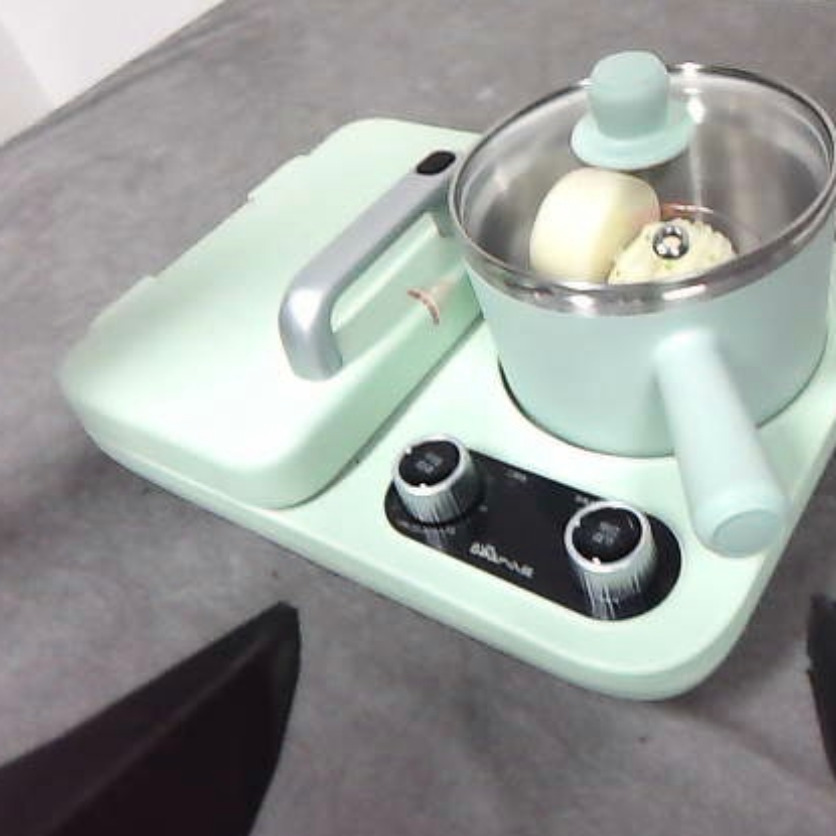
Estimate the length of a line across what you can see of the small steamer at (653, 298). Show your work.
Physical size ≈ 15.2 cm
Edge pixels: (468, 266), (825, 328)
Apparent size = sqrt((825 - 468)^2 + (328 - 266)^2) = 362 px
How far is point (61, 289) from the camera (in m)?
0.657
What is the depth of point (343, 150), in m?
0.541
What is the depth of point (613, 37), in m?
0.773
